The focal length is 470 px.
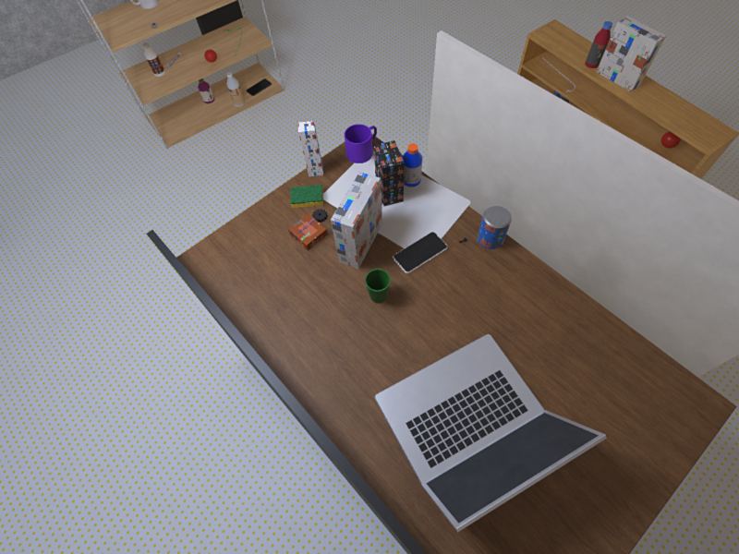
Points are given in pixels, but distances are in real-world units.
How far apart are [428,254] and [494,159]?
2.027 feet

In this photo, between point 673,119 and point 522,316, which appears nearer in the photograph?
point 522,316

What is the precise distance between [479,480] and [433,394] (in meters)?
0.233

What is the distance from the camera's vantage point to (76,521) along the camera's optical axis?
69.63 inches

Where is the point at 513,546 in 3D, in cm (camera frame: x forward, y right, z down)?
(97.1, 29.6, 55.4)

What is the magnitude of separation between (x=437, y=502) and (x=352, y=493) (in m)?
0.939

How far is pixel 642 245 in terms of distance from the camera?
1451mm

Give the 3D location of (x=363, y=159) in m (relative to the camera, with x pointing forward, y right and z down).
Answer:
(1.495, -0.019, -0.373)

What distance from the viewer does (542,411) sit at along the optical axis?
3.576 feet

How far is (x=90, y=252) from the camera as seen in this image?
237.4cm

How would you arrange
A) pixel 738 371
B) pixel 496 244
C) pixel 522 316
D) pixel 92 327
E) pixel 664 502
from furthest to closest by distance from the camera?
pixel 92 327 > pixel 738 371 > pixel 496 244 > pixel 522 316 > pixel 664 502

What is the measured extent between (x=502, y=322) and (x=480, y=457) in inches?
13.83

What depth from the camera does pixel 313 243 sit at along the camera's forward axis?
1.350m

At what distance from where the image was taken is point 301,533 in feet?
5.621

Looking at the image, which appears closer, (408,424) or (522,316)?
(408,424)

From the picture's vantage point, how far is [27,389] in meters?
2.034

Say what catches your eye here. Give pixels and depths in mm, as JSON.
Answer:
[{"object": "bottle", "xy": [412, 165], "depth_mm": 1369}, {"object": "laptop", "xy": [478, 431], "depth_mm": 1074}, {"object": "box", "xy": [357, 220], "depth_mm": 1159}, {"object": "phone", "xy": [419, 252], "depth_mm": 1323}]

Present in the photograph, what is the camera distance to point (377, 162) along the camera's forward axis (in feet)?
4.378
